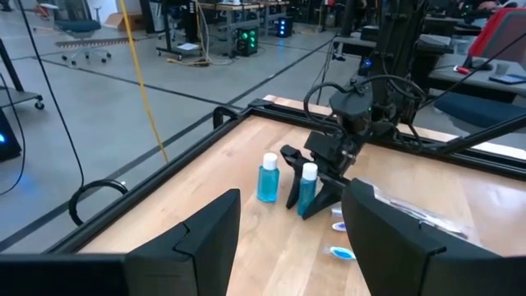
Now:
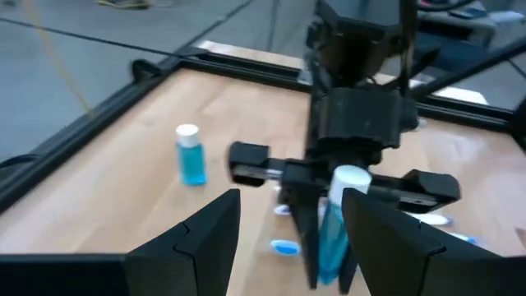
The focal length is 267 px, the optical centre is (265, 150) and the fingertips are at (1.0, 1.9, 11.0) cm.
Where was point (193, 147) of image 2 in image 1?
[272, 170]
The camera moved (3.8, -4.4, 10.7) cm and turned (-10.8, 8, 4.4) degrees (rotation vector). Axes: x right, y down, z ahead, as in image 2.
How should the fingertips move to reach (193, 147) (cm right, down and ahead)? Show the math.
In image 1: (272, 170)
Lens distortion: small
Without the rotation = (272, 170) rotated by (10.8, -8, -4.4) degrees = (234, 120)
Disparity in x = 234 − 193 = 41 px
Pixels from centre = 234 − 265 = -31 px
Depth = (focal length × move right − pixels from centre × move ahead) / disparity = (267 × 3.8 − (-31) × 10.7) / 41 = (1014.6 − (-331.7)) / 41 = 1346.3 / 41 = 32.8 cm
Right of the camera = (x − centre x) × depth / focal length = (193 − 265) × 32.8 / 267 = -8.8 cm
Down from the camera = (y − centre y) × depth / focal length = (147 − 150) × 32.8 / 267 = -0.4 cm
From the fingertips = (right, down, depth) − fingertips = (-8.8, -0.4, 32.8) − (1.0, 1.9, 11.0) = (-9.8, -2.3, 21.8) cm
Would the fingertips close on that exact spot? no
